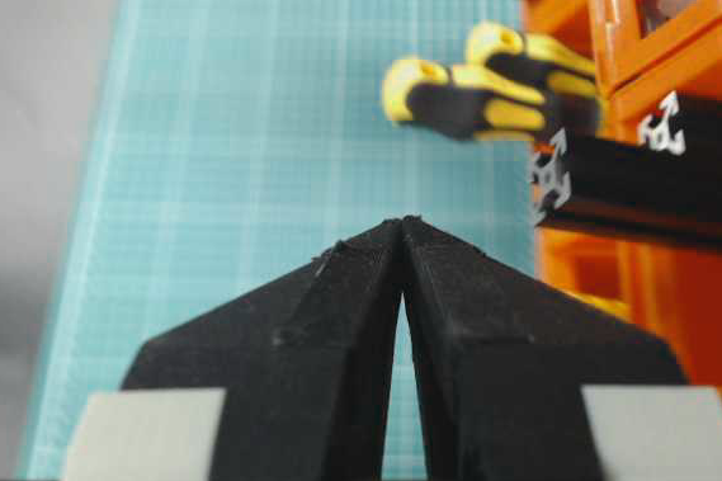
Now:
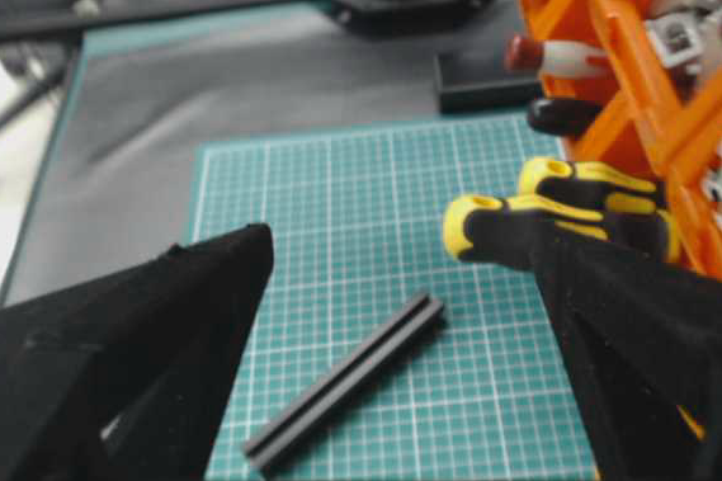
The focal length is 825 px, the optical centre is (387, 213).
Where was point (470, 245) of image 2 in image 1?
[408, 115]
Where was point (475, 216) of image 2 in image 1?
[418, 88]
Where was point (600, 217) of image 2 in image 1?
[540, 98]
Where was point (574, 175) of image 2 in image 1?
[524, 52]
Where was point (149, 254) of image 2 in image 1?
[83, 35]
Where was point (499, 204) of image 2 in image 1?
[444, 77]
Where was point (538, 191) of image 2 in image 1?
[486, 63]
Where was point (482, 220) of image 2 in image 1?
[425, 93]
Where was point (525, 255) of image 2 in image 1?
[462, 133]
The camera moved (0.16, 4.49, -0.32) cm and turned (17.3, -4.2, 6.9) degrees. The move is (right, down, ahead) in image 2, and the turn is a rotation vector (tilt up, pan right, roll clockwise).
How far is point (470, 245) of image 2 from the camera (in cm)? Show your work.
In image 1: (408, 115)
Lens distortion: small
Without the rotation = (408, 115) rotated by (-17.3, 4.2, -6.9) degrees = (473, 360)
Disparity in y = 360 - 245 = 115 px
Pixels from centre = 360 - 213 = 147 px
Depth = (focal length × move down - pixels from centre × move ahead) / disparity = (825 × 4.49 - 147 × (-0.32)) / 115 = (3704.25 - (-47.04)) / 115 = 3751.29 / 115 = 32.6 cm
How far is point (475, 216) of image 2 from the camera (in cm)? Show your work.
In image 1: (418, 88)
Lens distortion: small
Without the rotation = (418, 88) rotated by (-17.3, 4.2, -6.9) degrees = (479, 332)
Disparity in y = 332 - 216 = 116 px
Pixels from centre = 332 - 213 = 119 px
Depth = (focal length × move down - pixels from centre × move ahead) / disparity = (825 × 4.49 - 119 × (-0.32)) / 116 = (3704.25 - (-38.08)) / 116 = 3742.33 / 116 = 32.3 cm
